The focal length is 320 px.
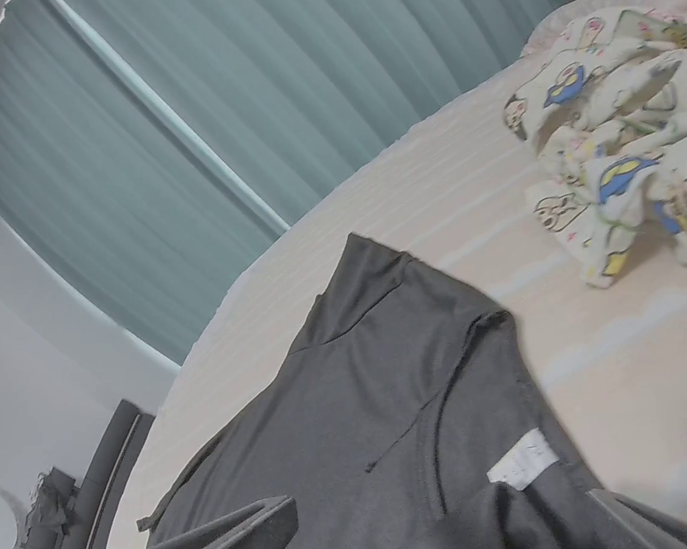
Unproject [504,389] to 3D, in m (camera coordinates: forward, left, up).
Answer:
(0.137, -0.080, -0.057)

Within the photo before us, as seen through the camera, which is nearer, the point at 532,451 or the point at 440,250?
the point at 532,451

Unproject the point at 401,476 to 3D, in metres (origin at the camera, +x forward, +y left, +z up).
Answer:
(0.145, -0.027, -0.107)

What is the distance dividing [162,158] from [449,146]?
1.57 metres

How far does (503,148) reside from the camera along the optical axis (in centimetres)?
37.6

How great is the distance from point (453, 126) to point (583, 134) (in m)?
0.52

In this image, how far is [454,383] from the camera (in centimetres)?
16.4

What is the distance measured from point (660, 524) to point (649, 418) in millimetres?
63

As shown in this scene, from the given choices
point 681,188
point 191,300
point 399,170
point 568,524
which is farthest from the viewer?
point 191,300

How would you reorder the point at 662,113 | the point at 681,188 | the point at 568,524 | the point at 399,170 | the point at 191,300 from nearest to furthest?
the point at 568,524 < the point at 681,188 < the point at 662,113 < the point at 399,170 < the point at 191,300

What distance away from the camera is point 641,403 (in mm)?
83

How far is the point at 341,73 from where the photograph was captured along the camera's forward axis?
51.31 inches

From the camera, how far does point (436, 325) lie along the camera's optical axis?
21.0 centimetres

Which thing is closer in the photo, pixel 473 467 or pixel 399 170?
pixel 473 467

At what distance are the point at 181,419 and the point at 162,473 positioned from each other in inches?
5.27

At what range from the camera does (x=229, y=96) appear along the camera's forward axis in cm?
140.6

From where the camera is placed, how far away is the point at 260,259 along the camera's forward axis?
1.38 m

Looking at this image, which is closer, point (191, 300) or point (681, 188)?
point (681, 188)

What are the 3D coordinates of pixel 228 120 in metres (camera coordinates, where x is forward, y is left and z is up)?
(1.468, 0.557, 0.719)

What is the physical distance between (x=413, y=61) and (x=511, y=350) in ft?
4.75

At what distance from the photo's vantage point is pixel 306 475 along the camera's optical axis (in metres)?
0.20

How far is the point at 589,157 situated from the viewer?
163 mm

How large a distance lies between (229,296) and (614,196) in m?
1.41
